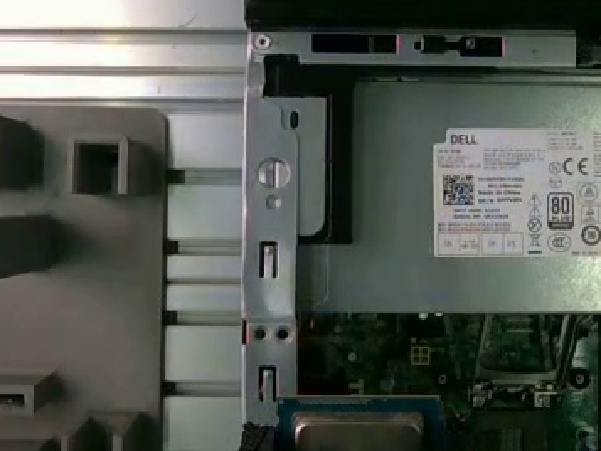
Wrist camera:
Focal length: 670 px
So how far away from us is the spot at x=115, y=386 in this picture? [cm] I'd say 37.7cm.
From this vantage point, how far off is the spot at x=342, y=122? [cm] That's 20.6cm.
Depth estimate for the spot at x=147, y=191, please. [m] Around 0.372m.
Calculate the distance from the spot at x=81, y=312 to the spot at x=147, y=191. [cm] It's about 7.7cm.
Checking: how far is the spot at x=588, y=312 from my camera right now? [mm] It's roughly 219mm from the lens.
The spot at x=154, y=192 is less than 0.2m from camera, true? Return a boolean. false
